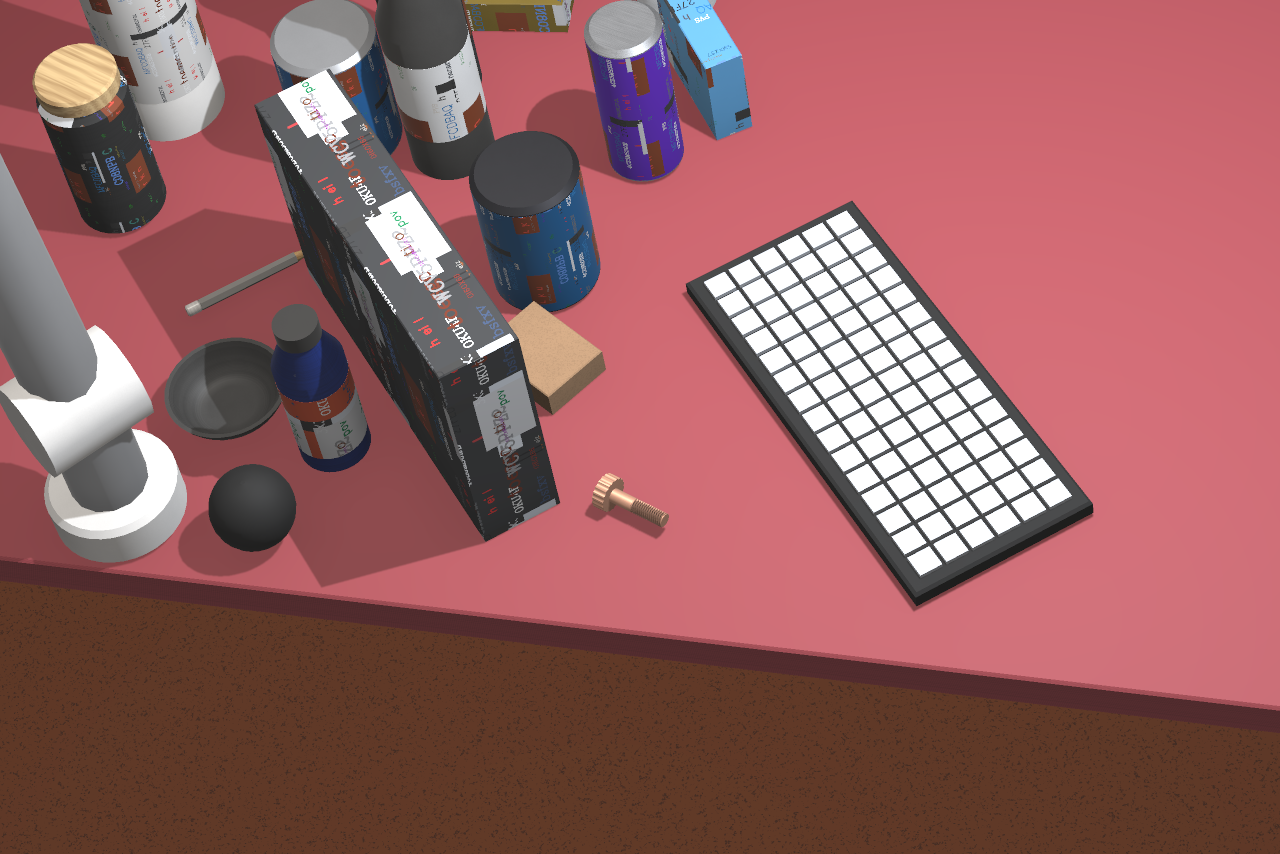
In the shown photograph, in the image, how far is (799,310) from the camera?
2.20 m

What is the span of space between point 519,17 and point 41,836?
967 millimetres

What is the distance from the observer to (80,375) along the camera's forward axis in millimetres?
2062

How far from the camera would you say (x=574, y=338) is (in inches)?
86.96

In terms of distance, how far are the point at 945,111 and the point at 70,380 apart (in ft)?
2.13

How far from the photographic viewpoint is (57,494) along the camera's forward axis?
2168 millimetres

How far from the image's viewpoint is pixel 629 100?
2.24 meters

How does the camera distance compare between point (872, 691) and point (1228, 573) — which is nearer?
point (1228, 573)

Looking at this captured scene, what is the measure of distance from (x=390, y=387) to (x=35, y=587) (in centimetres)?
100.8

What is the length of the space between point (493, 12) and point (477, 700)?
79.4 cm

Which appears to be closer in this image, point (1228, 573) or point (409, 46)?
point (1228, 573)

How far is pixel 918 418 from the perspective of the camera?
2.14 meters

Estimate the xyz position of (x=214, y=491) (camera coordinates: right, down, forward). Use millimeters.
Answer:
(-274, 42, 2138)

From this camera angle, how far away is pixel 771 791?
2.88 metres

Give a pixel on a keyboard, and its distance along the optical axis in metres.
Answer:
[888, 402], 2.150 metres

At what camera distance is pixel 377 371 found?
2.22m

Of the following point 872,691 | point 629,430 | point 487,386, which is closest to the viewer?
point 487,386

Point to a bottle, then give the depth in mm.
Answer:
[318,391], 2126 mm

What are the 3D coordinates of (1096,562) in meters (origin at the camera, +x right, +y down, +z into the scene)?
(0.286, 0.085, 2.077)
